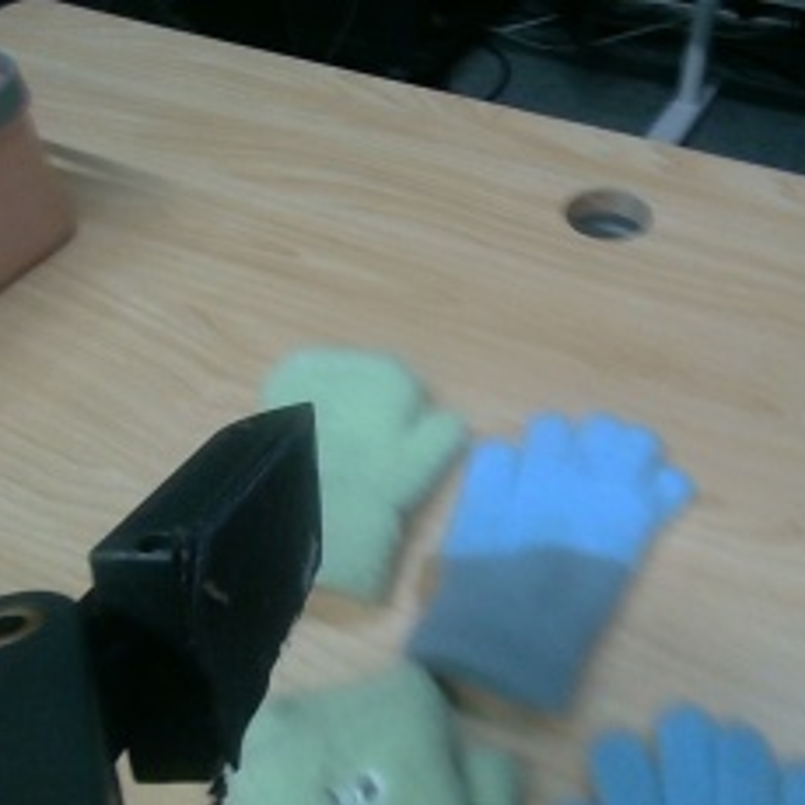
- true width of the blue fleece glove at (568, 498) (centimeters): 7.0
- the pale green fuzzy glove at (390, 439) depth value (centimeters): 30.4
